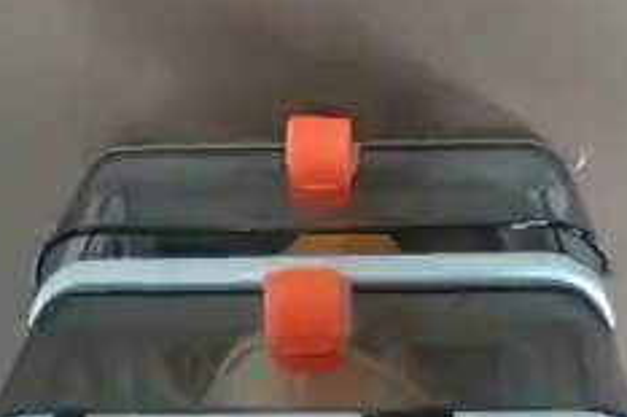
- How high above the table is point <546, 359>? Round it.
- Its height is 0.08 meters.
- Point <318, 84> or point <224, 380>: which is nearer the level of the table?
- Point <318, 84> is lower.
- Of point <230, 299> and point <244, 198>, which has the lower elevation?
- It's point <244, 198>.
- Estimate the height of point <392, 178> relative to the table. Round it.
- Its height is 0.02 meters.
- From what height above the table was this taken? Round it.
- The camera is at 0.24 meters.
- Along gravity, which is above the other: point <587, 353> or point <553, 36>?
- It's point <587, 353>.
